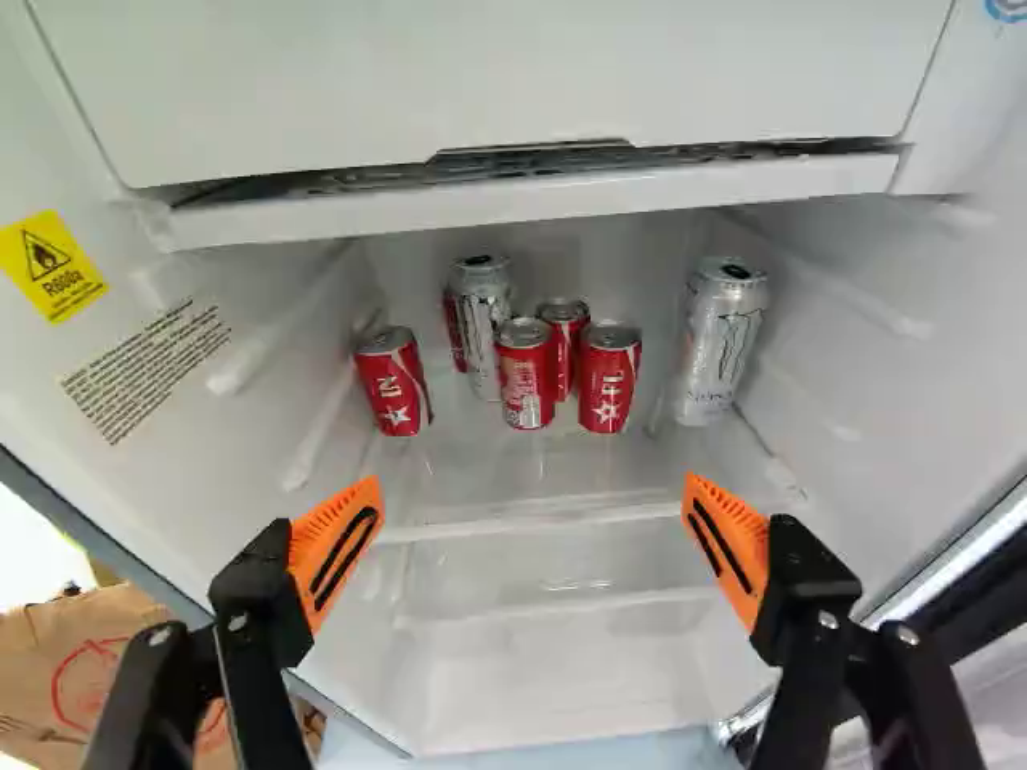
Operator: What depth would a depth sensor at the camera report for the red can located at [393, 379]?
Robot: ~35.5cm.
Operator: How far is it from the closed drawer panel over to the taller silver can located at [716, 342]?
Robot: ~25.4cm.
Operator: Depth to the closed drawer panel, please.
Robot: ~13.9cm.
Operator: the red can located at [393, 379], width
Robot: ~5.6cm.
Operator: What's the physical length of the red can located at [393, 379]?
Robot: ~10.8cm.
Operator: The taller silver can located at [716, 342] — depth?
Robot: ~32.5cm.
